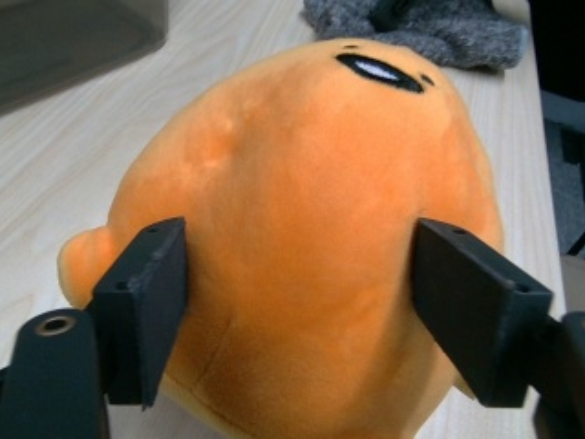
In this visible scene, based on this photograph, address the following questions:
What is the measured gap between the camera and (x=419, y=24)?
0.325 meters

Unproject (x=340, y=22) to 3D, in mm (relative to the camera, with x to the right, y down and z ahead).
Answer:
(36, -149, 304)

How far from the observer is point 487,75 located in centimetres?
32.1

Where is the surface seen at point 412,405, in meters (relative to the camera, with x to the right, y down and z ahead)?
(0.029, 0.045, 0.097)

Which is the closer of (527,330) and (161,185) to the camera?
(527,330)

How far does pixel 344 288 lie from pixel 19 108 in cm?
24.9

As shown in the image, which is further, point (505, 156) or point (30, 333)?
point (505, 156)

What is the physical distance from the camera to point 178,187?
101 mm

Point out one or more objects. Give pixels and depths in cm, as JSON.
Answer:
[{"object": "plush", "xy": [308, 227], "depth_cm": 8.6}]

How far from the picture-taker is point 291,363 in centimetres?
8.8

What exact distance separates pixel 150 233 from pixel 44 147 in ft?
0.590

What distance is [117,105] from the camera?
0.248 metres

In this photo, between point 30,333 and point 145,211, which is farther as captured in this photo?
point 145,211

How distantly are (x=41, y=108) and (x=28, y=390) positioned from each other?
0.245 meters

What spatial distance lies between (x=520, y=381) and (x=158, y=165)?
0.095 metres

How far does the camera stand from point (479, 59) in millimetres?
311

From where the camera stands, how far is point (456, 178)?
103 millimetres

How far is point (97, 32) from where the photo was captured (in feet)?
0.944
